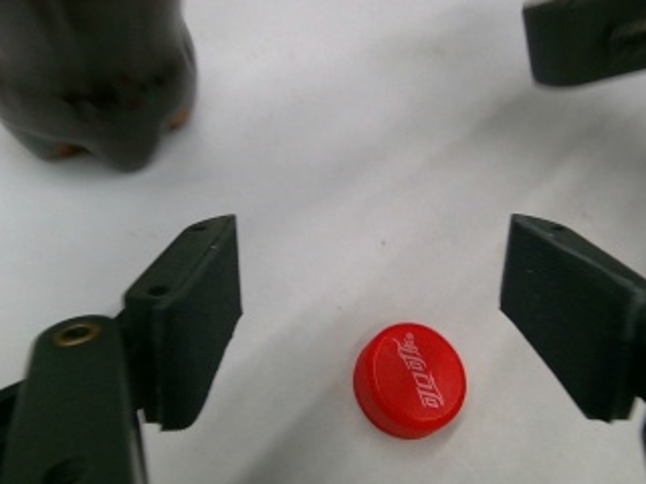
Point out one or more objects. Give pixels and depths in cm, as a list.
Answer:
- red cap [410,382]: 11.8 cm

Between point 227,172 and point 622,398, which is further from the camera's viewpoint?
point 227,172

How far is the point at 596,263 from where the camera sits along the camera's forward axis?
0.07 meters

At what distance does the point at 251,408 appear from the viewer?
119 mm

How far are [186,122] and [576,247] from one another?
0.14 meters

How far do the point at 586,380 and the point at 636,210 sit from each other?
0.15m

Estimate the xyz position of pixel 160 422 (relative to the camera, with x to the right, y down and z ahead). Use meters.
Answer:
(-0.026, 0.029, 0.071)

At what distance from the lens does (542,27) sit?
107mm

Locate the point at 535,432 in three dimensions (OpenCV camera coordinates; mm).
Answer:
(65, 58, 130)

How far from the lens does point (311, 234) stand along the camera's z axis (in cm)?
15.1

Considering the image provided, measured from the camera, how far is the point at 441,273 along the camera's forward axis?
6.00 inches

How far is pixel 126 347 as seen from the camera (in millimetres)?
66

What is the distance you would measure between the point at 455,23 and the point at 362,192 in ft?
0.46

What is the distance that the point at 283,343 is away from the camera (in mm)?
130

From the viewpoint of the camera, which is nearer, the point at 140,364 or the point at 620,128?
the point at 140,364

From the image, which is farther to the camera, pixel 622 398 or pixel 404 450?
pixel 404 450

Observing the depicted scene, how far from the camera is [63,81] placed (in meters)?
0.12

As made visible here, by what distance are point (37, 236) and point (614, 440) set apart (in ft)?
0.61
